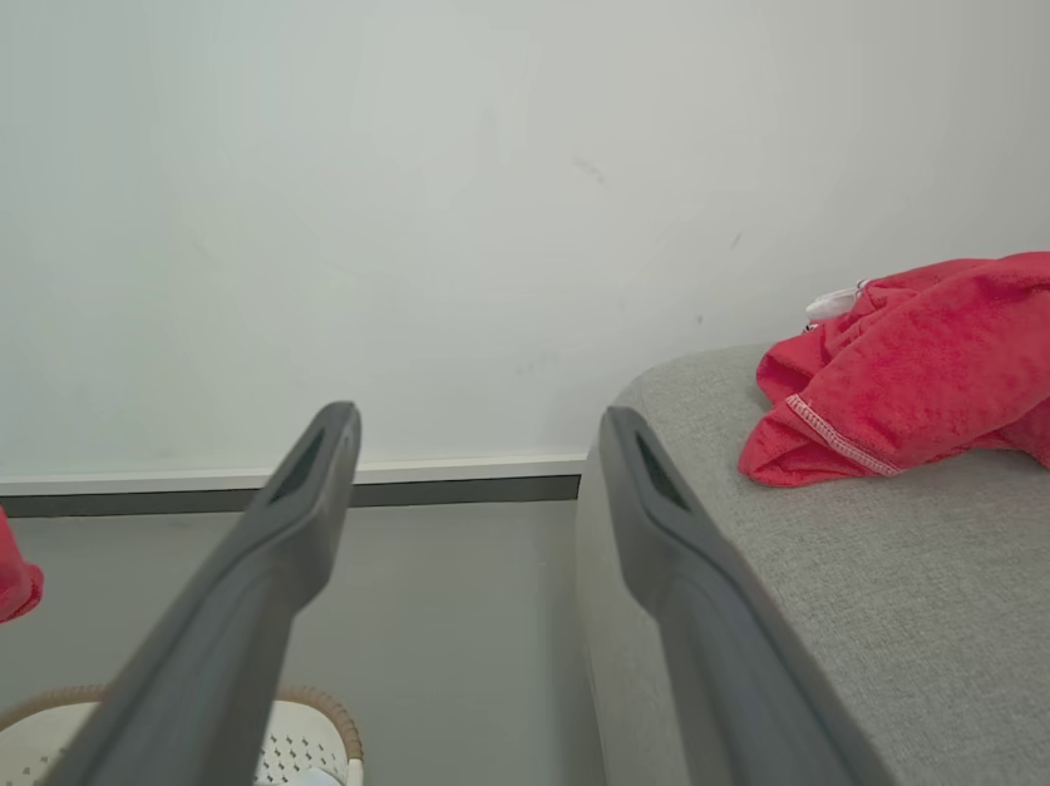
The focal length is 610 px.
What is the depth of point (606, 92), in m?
0.593
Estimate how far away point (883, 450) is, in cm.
28.1
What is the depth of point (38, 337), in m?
0.729
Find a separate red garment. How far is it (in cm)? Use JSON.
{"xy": [987, 351], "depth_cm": 26.1}
